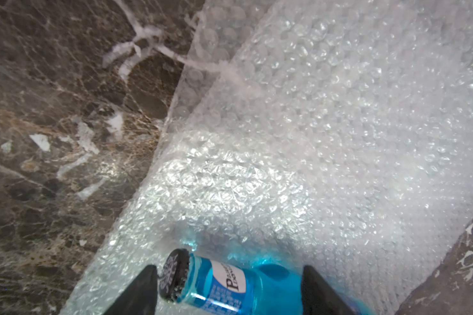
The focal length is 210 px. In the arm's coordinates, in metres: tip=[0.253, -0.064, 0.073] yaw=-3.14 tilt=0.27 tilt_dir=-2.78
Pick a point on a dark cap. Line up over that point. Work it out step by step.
Dark cap: at (174, 273)
Where the gripper would land: (206, 197)
Offset right in the image ≈ -0.024 m
Offset up in the image ≈ -0.024 m
Image right, in the arm's axes = (cos(yaw), sin(yaw)) = (cos(-3.14), sin(-3.14)) = (-1.000, -0.002)
Image up, in the arm's axes = (-sin(yaw), cos(yaw)) = (0.002, -1.000)
Move = offset right × image right + offset up × image up = -0.024 × (-1.000, -0.002) + (-0.024) × (0.002, -1.000) = (0.024, 0.024) m
Goal = tip + move = (0.253, -0.064) + (0.024, 0.024) = (0.277, -0.040) m
Length of the move = √(0.024² + 0.024²) = 0.034 m
Already lined up (within 0.02 m)? 0.034 ≥ 0.02, so no
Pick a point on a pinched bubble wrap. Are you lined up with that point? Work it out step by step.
Pinched bubble wrap: at (336, 159)
Where the gripper would land: (206, 197)
Offset right in the image ≈ 0.101 m
Offset up in the image ≈ 0.018 m
Image right, in the arm's axes = (cos(yaw), sin(yaw)) = (cos(-3.14), sin(-3.14)) = (-1.000, -0.002)
Image up, in the arm's axes = (-sin(yaw), cos(yaw)) = (0.002, -1.000)
Move = offset right × image right + offset up × image up = 0.101 × (-1.000, -0.002) + 0.018 × (0.002, -1.000) = (-0.101, -0.018) m
Goal = tip + move = (0.253, -0.064) + (-0.101, -0.018) = (0.152, -0.082) m
Length of the move = √((-0.101)² + (-0.018)²) = 0.103 m
Lined up (within 0.02 m)? 0.103 ≥ 0.02, so no
